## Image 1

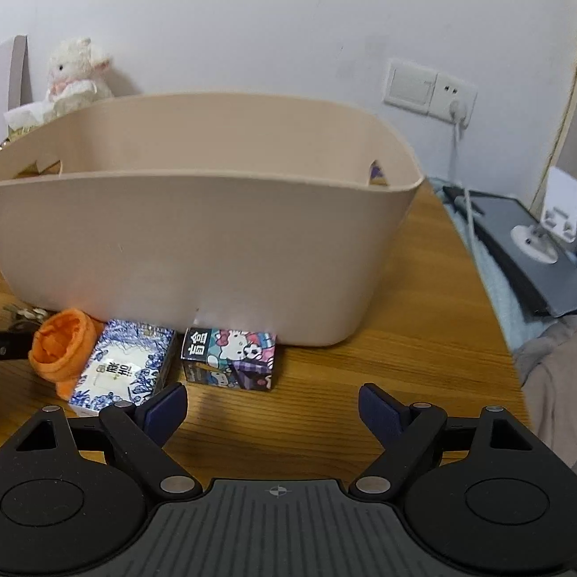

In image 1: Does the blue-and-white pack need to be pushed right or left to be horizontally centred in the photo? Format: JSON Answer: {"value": "right"}
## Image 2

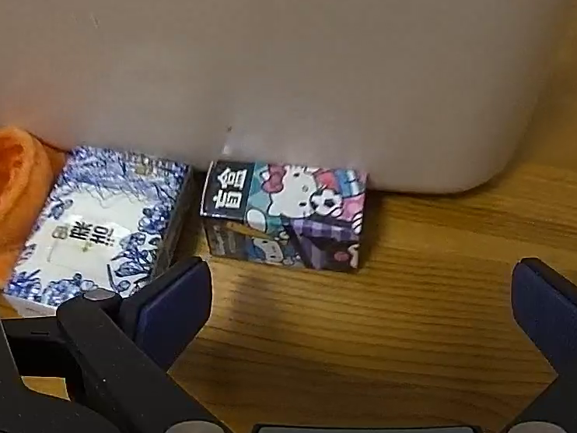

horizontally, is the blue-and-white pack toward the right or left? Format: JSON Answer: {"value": "left"}
